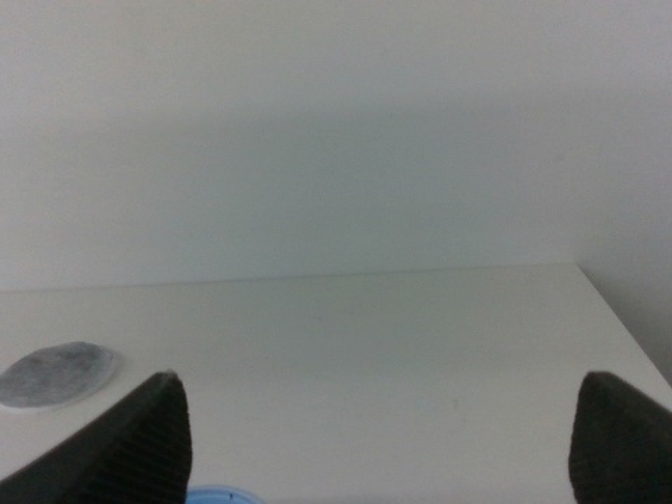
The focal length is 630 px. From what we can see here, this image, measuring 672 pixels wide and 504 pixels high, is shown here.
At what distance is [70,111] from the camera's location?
1.987ft

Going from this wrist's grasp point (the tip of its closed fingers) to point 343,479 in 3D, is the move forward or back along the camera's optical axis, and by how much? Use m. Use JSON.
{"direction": "forward", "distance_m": 0.265}

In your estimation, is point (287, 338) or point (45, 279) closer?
point (287, 338)

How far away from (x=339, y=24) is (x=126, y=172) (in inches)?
9.90

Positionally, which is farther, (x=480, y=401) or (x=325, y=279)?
(x=325, y=279)

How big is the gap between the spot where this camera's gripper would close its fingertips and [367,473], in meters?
0.289

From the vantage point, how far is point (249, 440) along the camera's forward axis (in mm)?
425

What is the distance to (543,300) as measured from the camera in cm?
58.3

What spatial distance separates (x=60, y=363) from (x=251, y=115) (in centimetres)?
27.9

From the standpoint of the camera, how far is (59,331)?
596 mm

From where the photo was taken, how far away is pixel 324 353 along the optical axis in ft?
1.715

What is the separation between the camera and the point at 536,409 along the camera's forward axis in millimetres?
435

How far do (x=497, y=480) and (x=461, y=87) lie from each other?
36.1 centimetres

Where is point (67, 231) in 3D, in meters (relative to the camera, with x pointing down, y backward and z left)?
(-0.021, -0.653, 0.275)

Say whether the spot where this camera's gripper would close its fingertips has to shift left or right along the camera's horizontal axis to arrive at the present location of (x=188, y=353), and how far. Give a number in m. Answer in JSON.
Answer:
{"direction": "left", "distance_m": 0.133}

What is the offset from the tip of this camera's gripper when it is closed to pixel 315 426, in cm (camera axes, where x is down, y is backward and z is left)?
(8.7, -31.6, 2.2)

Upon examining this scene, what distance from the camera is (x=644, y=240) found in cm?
64.3

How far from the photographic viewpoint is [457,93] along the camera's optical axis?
0.592 m

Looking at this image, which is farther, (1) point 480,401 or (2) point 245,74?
(2) point 245,74

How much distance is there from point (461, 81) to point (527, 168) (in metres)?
0.108

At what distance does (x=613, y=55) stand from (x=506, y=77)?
0.098m

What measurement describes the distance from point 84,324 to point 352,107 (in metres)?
0.327

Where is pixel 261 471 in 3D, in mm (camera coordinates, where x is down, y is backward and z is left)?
(137, -395, 47)

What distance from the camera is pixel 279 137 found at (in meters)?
0.611

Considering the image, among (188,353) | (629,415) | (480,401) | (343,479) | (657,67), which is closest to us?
(629,415)

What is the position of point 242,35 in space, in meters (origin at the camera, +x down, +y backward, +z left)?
(-0.196, -0.577, 0.084)

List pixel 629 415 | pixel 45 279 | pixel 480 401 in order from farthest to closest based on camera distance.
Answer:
pixel 45 279, pixel 480 401, pixel 629 415
